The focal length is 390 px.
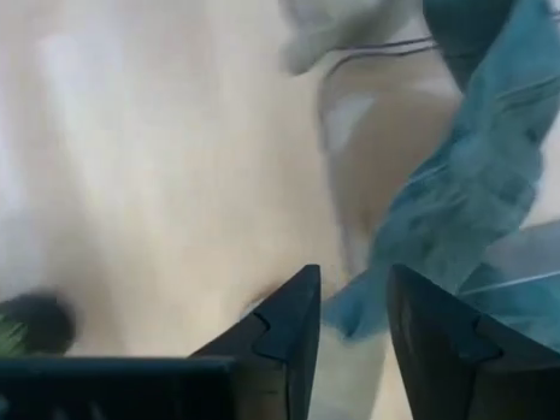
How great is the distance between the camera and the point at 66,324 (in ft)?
1.191

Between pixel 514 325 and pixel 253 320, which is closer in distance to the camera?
pixel 253 320

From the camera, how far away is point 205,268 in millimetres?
358

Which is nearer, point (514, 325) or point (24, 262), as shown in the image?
point (514, 325)

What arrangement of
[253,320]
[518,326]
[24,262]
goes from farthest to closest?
1. [24,262]
2. [518,326]
3. [253,320]

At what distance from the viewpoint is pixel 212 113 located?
0.336 metres

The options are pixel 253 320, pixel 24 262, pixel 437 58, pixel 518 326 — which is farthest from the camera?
pixel 24 262

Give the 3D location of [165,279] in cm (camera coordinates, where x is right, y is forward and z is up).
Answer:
(-10.2, 36.1, -6.3)

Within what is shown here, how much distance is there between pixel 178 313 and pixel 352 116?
0.773ft

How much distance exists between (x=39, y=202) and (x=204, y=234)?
0.468 ft

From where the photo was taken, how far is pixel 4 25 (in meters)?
0.335

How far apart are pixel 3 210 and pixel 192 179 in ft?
0.540

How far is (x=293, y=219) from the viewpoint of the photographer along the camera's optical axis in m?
0.346

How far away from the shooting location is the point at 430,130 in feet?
1.075

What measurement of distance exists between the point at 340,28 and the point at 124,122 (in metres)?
0.196

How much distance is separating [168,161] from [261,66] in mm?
113

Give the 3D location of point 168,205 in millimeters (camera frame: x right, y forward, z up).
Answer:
(-96, 351, 4)

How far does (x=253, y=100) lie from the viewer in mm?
333

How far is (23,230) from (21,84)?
0.123 m

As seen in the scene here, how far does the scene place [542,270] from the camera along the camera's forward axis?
0.276 meters

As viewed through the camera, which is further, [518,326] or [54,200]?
[54,200]

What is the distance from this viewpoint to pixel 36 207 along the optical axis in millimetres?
357

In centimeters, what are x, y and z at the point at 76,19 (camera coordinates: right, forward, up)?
(-16.2, 33.1, 15.3)
